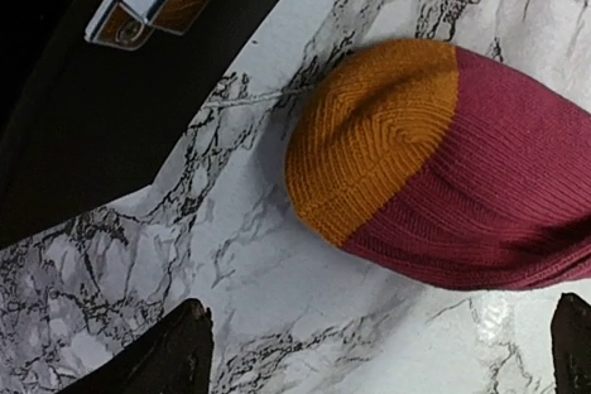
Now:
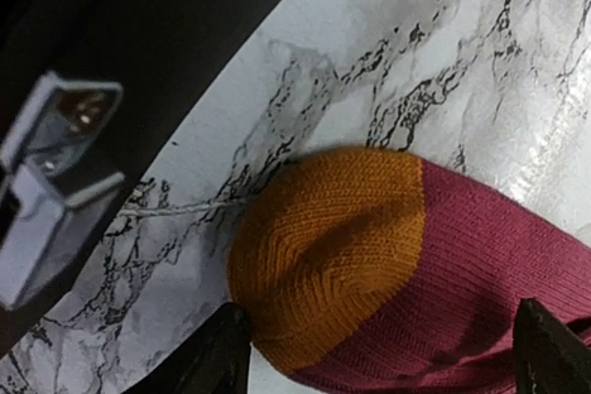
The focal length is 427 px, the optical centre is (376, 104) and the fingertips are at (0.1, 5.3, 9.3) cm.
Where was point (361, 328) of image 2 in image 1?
[408, 184]
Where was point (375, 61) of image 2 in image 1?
out of view
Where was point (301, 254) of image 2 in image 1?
[353, 110]
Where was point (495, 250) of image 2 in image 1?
[526, 114]
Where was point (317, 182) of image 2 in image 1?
[367, 57]
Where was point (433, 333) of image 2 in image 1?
[473, 184]
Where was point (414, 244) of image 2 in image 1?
[451, 93]
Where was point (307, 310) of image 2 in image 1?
[359, 157]
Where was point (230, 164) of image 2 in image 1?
[301, 56]
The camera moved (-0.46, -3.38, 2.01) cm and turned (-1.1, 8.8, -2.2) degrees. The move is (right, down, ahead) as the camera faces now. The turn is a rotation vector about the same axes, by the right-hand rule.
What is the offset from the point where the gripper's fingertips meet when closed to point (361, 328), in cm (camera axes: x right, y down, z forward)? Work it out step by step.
In image 1: (408, 184)
Lens distortion: too large to triangulate
Estimated depth ≈ 9.5 cm
Right of the camera ≈ -0.4 cm
Down from the camera ≈ 5.5 cm
From the fingertips = (right, down, depth) − fingertips = (-0.4, 5.5, 9.5) − (0.1, 5.3, 9.3) = (-0.5, 0.2, 0.2) cm
Is that point where the fingertips would close? yes
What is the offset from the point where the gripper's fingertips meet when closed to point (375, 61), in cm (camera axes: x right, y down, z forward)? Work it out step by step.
In image 1: out of view, so can't triangulate
Estimated depth ≈ 11.0 cm
Right of the camera = (x − centre x) × depth / focal length = (375 − 376) × 11.0 / 427 = 0.0 cm
Down from the camera = (y − centre y) × depth / focal length = (61 − 104) × 11.0 / 427 = -1.1 cm
From the fingertips = (right, down, depth) − fingertips = (0.0, -1.1, 11.0) − (0.1, 5.3, 9.3) = (-0.1, -6.4, 1.7) cm
Is that point where the fingertips would close? no
